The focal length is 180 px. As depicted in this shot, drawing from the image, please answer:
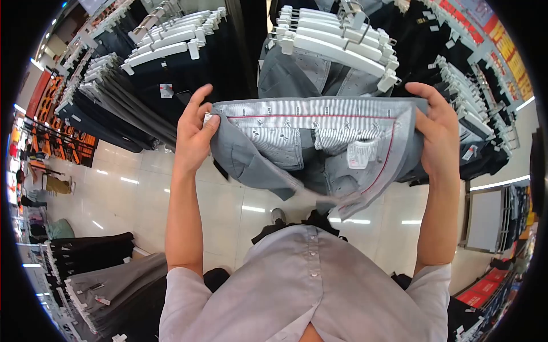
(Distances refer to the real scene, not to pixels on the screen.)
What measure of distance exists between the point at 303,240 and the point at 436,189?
31.0 cm

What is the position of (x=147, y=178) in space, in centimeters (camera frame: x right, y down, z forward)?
(-130.9, 7.1, 144.8)

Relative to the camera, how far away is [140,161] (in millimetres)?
1493

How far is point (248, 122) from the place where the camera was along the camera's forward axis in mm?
251

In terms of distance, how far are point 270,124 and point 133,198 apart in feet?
7.104

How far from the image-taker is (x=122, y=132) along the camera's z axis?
3.216ft

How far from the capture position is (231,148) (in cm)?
29.0

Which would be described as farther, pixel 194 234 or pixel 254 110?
pixel 194 234

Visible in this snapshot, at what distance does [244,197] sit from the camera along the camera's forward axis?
56.45 inches

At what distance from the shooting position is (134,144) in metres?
1.241

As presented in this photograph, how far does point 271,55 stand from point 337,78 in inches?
7.17

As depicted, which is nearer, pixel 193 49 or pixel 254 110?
pixel 254 110

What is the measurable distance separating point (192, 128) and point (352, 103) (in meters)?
0.225

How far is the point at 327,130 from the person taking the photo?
21.8 cm

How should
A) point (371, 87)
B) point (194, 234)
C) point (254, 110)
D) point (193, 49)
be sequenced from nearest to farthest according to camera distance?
point (254, 110) → point (194, 234) → point (193, 49) → point (371, 87)

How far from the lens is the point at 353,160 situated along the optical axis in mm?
233

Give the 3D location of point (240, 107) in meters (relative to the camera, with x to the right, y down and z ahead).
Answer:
(-0.051, -0.096, 0.247)

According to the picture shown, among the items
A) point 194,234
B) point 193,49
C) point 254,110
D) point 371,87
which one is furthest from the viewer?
point 371,87

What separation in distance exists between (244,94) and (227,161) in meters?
0.570

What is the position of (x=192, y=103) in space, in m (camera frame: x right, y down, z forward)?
(-0.121, -0.101, 0.225)

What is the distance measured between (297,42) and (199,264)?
1.641ft

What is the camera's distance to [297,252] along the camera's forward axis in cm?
34.2
